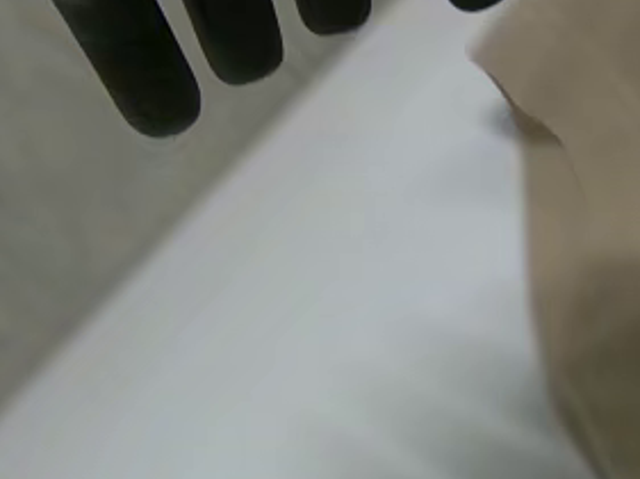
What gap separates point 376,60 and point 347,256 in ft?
0.731

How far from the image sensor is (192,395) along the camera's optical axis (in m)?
0.414

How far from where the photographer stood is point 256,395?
14.71 inches

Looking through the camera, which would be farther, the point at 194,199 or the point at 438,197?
the point at 194,199

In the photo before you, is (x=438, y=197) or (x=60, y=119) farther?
(x=60, y=119)

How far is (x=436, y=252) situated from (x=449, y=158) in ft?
0.225

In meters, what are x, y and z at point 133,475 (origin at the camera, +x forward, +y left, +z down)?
(0.396, 0.078, 0.100)

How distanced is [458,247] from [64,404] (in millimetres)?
277

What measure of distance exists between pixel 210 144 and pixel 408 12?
16.6 cm

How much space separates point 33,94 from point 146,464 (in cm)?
29.6

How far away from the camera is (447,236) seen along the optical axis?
0.369 m

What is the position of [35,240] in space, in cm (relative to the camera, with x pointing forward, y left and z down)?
(61.0, 18.0, 0.1)

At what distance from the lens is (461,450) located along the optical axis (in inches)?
10.93

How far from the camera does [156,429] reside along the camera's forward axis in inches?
16.32

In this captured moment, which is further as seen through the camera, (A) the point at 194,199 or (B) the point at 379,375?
(A) the point at 194,199

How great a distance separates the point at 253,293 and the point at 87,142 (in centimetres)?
22.0

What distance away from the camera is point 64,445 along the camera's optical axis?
48.1 centimetres

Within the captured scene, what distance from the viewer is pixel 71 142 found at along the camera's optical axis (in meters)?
0.611

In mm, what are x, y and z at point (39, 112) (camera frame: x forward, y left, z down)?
(601, 174, -80)

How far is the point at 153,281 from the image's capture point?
57.5cm

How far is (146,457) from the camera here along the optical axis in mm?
398
